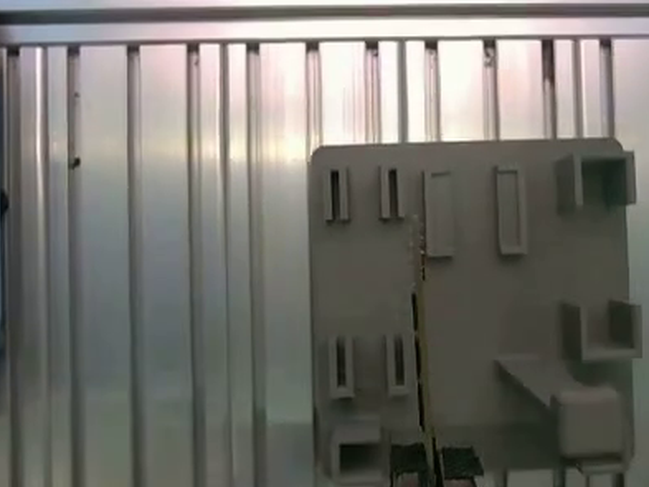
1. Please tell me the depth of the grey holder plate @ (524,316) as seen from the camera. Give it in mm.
It's about 419 millimetres away.
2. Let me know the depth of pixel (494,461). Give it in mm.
I'd say 421 millimetres.
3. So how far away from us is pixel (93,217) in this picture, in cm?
That's 45 centimetres.
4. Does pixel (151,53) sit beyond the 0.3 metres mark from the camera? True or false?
true
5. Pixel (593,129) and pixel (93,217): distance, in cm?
I get 34 centimetres.
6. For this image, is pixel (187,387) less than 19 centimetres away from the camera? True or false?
false
